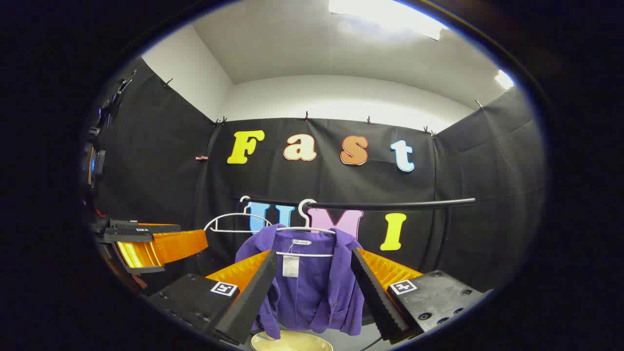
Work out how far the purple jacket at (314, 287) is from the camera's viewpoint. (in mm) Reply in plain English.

Relative to the camera, the purple jacket at (314, 287) sits at a depth of 406 millimetres.

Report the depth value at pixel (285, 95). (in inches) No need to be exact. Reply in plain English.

Along the camera's viewing axis, pixel (285, 95) is 65 inches out.

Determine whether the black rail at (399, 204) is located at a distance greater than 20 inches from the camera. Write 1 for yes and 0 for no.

0

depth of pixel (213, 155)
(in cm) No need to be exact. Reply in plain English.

From the viewpoint of this photo, pixel (213, 155) is 106 centimetres away.

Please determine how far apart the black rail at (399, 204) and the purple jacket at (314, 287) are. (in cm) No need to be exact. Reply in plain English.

As the crow flies, the black rail at (399, 204) to the purple jacket at (314, 287) is 41 centimetres.

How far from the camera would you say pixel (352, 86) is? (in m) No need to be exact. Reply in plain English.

Measured from the camera, pixel (352, 86) is 1.69 metres away.

